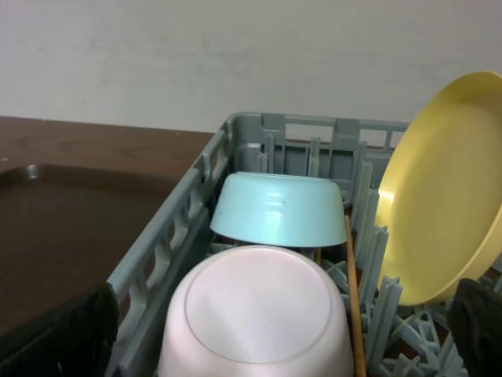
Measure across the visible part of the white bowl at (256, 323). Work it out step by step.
Real size ≈ 9.5 cm
Edges: (168, 311), (344, 311)
Size in pixels = 344 - 168 = 176 px
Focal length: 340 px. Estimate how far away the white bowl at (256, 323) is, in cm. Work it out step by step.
Depth = focal length * real size / size in pixels = 340 * 9.5 / 176 = 18.4 cm
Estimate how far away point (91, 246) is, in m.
0.356
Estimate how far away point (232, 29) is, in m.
0.544
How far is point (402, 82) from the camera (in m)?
0.549
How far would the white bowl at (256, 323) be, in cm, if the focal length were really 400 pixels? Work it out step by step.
Depth = focal length * real size / size in pixels = 400 * 9.5 / 176 = 21.6 cm
